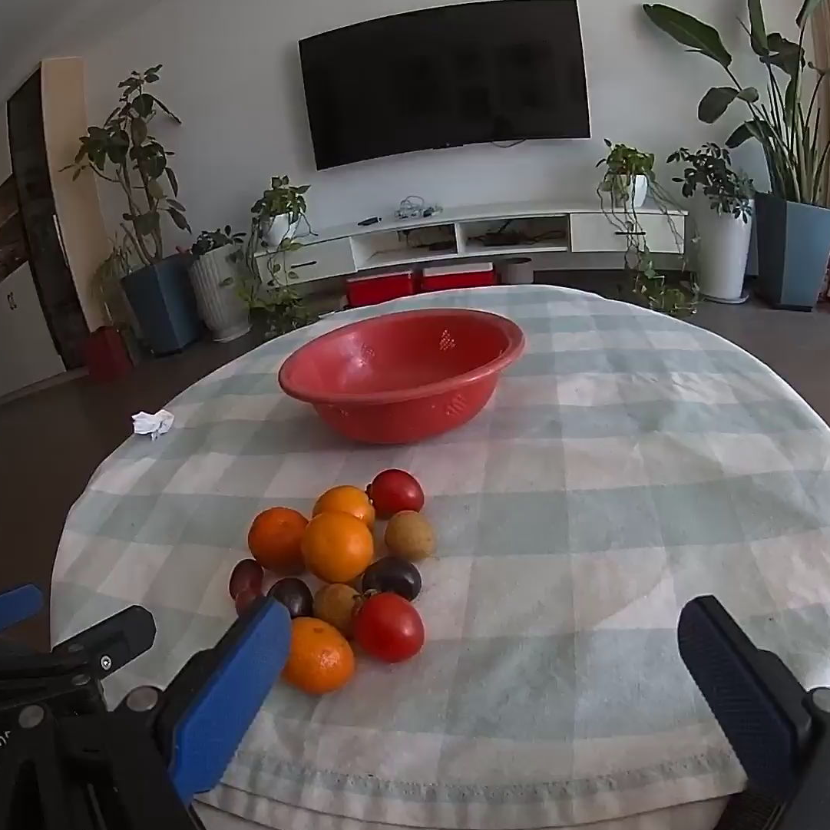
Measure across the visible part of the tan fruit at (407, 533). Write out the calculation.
Actual size ~ 2.8 cm
Opposite edges: (387, 526), (435, 545)
Apparent size = sqrt((435 - 387)**2 + (545 - 526)**2) = 52 px
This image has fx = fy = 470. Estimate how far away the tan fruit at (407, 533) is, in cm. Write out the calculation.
Distance from the camera = focal length * actual size / apparent size = 470 * 2.8 / 52 = 25.3 cm
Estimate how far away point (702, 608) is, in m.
0.097
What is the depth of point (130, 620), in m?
0.140
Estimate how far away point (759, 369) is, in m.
0.407
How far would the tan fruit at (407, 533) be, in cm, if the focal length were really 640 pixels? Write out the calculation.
Distance from the camera = focal length * actual size / apparent size = 640 * 2.8 / 52 = 34.5 cm
